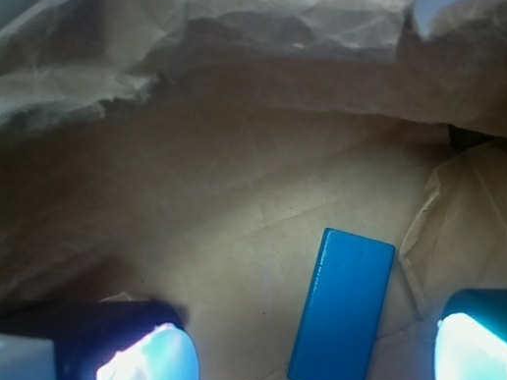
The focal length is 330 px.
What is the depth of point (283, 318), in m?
0.141
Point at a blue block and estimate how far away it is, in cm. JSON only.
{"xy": [334, 344], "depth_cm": 12.6}
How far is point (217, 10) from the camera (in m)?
0.056
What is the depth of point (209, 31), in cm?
6.1
